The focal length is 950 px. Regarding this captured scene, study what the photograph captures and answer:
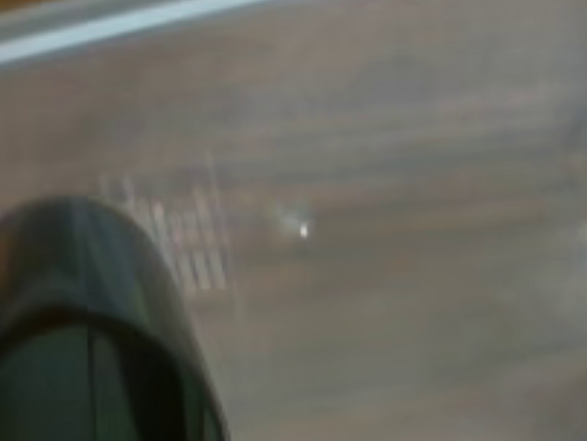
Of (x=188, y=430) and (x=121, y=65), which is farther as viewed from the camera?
(x=121, y=65)

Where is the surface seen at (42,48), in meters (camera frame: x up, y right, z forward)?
(0.045, -0.066, 0.243)

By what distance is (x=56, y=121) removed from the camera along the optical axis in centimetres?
24.8

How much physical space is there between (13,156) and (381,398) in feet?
0.409

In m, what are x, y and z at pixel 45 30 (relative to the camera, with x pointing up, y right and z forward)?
(0.050, -0.065, 0.243)

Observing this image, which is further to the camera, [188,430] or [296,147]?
[296,147]

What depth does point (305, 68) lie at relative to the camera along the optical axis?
25.5 centimetres

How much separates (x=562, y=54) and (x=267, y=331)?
0.105 meters

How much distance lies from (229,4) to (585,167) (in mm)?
104

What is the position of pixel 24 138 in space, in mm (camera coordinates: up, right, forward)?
(22, -72, 247)

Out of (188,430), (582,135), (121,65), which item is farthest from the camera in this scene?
(582,135)

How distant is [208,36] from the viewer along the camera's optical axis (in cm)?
25.0

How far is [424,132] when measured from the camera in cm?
26.4

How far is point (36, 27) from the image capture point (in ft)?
0.795

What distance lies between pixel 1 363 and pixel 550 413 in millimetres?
224

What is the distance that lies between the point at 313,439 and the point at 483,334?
56 mm

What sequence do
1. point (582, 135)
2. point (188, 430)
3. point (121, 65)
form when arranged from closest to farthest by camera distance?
point (188, 430) → point (121, 65) → point (582, 135)

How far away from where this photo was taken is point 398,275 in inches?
10.70

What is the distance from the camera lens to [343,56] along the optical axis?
25.6 centimetres

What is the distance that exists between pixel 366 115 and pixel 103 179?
2.81 inches

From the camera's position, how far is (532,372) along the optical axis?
0.285 meters

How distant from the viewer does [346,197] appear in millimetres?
264
